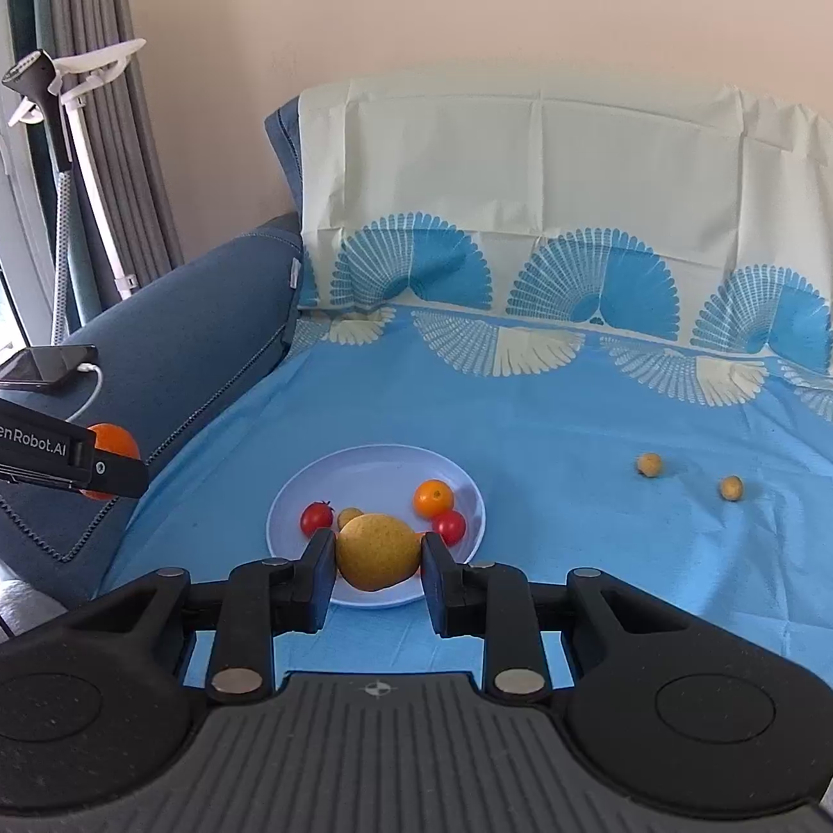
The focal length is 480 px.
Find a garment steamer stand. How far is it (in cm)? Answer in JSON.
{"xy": [40, 105], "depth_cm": 54.5}
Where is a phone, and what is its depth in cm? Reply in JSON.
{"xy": [33, 368], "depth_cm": 42.4}
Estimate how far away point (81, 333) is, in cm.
50.6
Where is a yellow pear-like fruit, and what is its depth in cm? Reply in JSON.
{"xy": [379, 548], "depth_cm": 12.5}
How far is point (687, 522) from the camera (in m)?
0.387
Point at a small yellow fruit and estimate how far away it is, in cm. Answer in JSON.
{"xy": [649, 464], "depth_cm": 43.7}
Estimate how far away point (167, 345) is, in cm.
52.8
